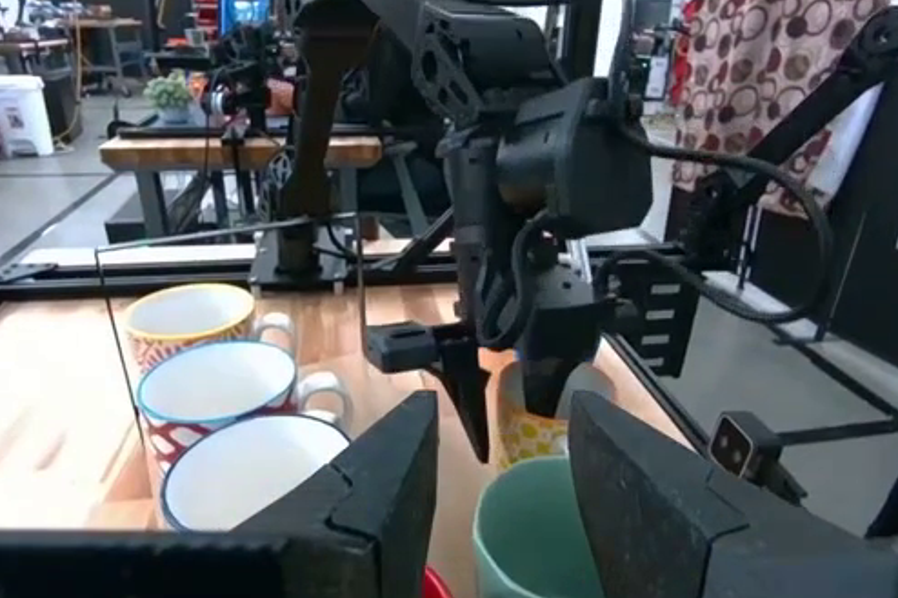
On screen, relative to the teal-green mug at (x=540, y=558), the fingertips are higher.
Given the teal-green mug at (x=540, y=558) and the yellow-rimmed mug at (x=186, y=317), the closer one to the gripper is the teal-green mug.
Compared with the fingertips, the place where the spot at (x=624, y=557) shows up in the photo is lower.
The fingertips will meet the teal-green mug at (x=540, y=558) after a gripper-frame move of 0.033 m right, 0.170 m down and 0.150 m forward.
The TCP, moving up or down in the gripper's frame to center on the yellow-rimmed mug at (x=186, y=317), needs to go 0.083 m down.
